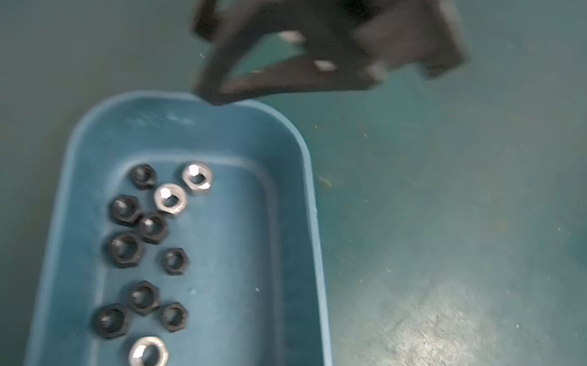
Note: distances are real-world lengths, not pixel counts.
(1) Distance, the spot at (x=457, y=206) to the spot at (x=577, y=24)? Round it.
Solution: 36 cm
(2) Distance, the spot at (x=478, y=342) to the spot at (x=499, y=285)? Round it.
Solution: 5 cm
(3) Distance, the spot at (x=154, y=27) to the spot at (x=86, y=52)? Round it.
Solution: 7 cm
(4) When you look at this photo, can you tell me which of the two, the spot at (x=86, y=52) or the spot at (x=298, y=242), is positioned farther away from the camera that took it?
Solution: The spot at (x=86, y=52)
